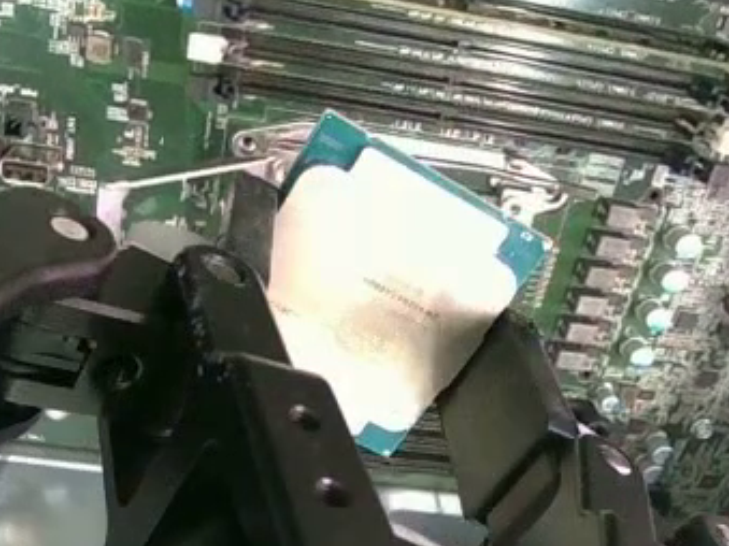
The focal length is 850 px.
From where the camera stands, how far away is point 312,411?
0.287 ft

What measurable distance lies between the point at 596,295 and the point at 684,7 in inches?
3.54

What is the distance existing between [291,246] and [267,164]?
4.53 inches

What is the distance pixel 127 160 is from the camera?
25.3cm

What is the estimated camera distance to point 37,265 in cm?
9.3

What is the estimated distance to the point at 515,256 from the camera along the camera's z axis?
145 mm

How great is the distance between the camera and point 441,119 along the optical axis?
25.5 cm

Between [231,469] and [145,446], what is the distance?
2.6 cm

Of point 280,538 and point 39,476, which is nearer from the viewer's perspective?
point 280,538

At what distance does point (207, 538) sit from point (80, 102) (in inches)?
7.72

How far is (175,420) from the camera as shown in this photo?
0.335ft

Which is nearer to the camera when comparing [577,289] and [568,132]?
[568,132]

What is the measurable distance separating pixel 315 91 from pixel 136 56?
0.168ft

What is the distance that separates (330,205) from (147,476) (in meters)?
0.055

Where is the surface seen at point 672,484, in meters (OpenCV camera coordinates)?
(0.117, 0.081, 0.326)

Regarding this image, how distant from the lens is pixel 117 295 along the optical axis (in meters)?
0.107

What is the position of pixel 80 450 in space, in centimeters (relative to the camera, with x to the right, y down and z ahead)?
(-10.2, 6.3, 29.6)

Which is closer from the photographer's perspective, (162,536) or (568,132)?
(162,536)

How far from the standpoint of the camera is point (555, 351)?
292 millimetres

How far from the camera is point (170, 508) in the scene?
90 millimetres

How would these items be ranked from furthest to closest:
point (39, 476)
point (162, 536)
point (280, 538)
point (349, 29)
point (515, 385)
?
point (39, 476), point (349, 29), point (515, 385), point (162, 536), point (280, 538)

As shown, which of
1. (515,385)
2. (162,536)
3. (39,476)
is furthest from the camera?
(39,476)

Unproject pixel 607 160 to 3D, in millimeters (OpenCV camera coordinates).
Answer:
(73, -34, 266)
